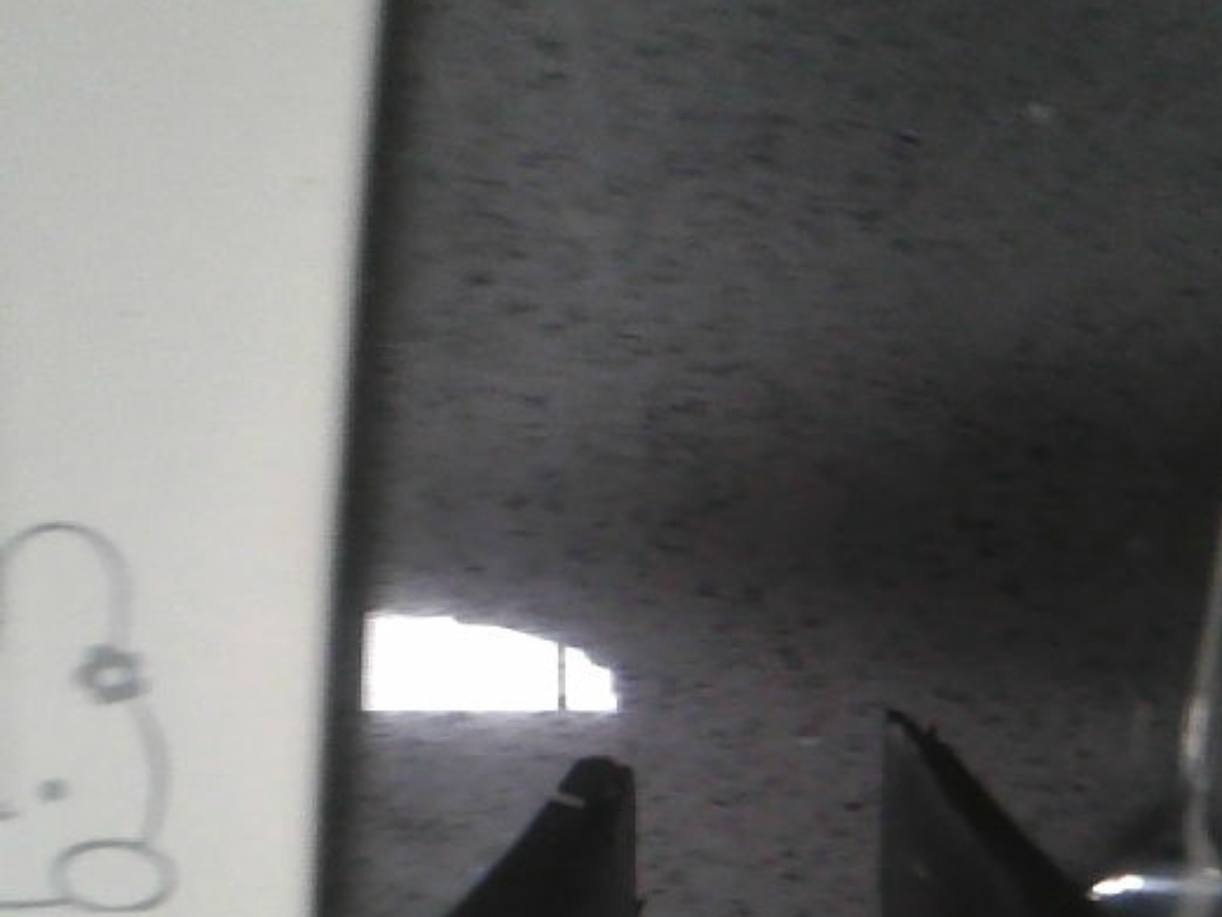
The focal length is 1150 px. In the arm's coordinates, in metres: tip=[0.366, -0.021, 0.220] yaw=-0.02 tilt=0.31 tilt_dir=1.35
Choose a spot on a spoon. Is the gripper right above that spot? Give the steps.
Spoon: at (1185, 901)
Spot straight below the gripper: (733, 663)
Error right in the image: about 0.088 m
Error up in the image: about -0.051 m
Image right, in the arm's axes = (cos(yaw), sin(yaw)) = (cos(-0.02), sin(-0.02)) = (1.000, -0.020)
Image up, in the arm's axes = (-sin(yaw), cos(yaw)) = (0.020, 1.000)
Move = error right * image right + error up * image up = 0.088 * (1.000, -0.020) + (-0.051) * (0.020, 1.000) = (0.087, -0.053) m
Goal = tip + move = (0.366, -0.021) + (0.087, -0.053) = (0.453, -0.074) m
Distance to move = sqrt(0.087^2 + (-0.053)^2) = 0.102 m
Lined up (within 0.02 m)? 0.102 >= 0.02, so no
